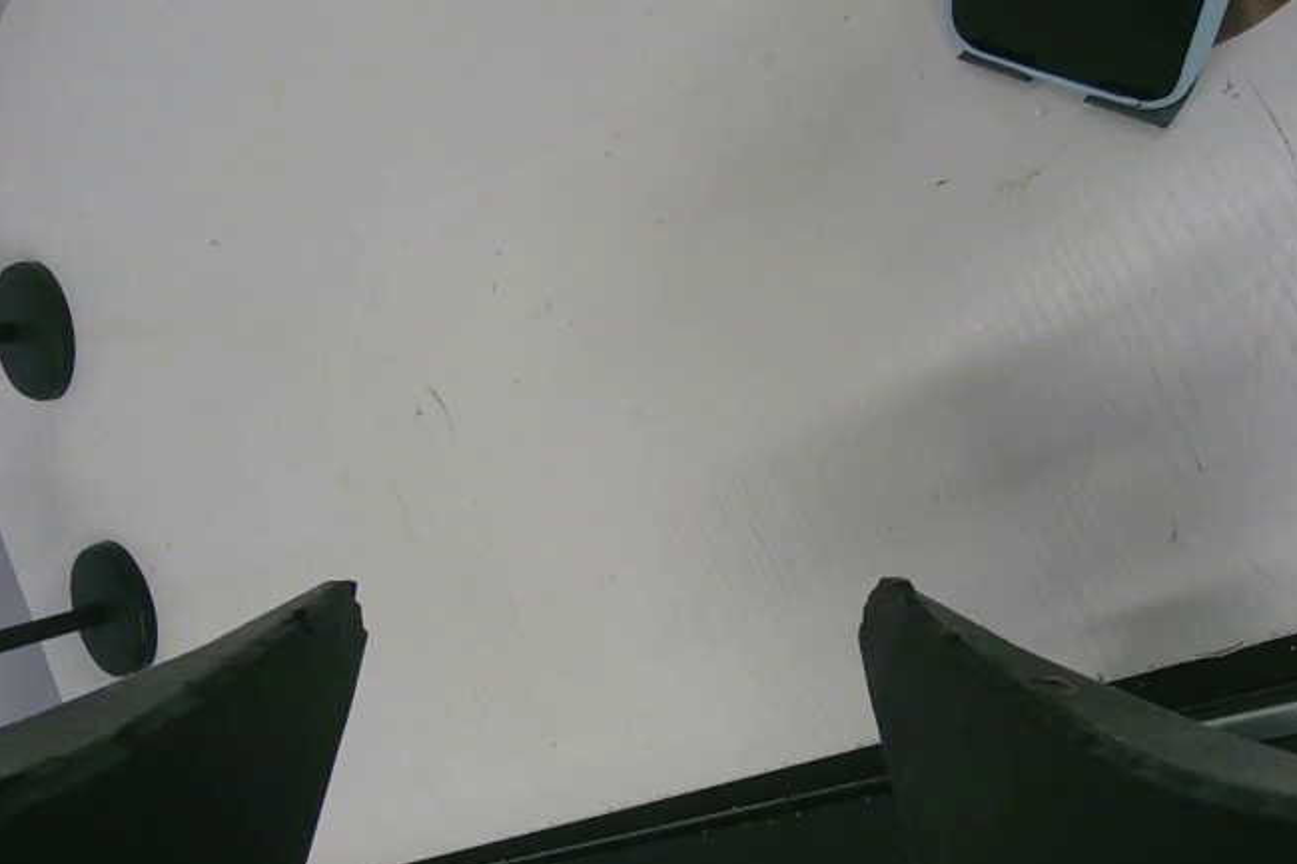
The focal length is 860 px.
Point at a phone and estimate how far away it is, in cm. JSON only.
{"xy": [1116, 48], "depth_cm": 24.1}
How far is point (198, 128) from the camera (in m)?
0.536
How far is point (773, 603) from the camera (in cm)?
36.2
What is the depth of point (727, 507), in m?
0.366
